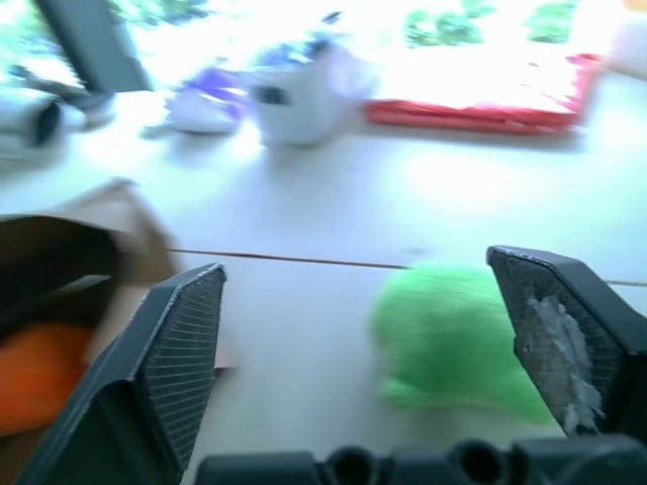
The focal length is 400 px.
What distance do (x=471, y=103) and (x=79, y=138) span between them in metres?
0.512

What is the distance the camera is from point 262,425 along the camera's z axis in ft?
0.630

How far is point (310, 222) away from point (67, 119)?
1.506 ft

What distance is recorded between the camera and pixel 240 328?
0.238 metres

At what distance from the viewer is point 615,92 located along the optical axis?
0.368 metres

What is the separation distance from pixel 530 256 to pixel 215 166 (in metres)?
0.366

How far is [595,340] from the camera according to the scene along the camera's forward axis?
0.063m

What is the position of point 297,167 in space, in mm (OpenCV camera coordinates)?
(-19, -70, 372)

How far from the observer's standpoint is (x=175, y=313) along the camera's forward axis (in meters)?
0.074

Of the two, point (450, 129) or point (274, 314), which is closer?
point (274, 314)

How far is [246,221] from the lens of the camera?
0.322 metres

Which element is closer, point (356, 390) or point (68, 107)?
point (356, 390)

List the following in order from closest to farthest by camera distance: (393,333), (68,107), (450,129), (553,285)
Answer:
1. (553,285)
2. (393,333)
3. (450,129)
4. (68,107)

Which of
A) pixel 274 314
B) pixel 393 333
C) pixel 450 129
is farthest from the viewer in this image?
pixel 450 129

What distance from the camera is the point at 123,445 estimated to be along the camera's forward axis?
60mm

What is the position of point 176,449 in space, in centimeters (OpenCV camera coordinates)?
(-2.4, 3.5, 6.8)

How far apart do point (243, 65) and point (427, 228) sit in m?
0.252

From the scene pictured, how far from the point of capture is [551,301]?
0.246ft

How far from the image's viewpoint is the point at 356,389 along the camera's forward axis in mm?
195

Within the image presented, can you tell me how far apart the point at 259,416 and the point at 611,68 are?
0.445 meters

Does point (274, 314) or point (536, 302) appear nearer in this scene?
point (536, 302)

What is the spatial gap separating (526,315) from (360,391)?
12.5 cm

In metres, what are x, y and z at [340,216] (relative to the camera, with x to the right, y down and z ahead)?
(0.016, -0.019, 0.301)
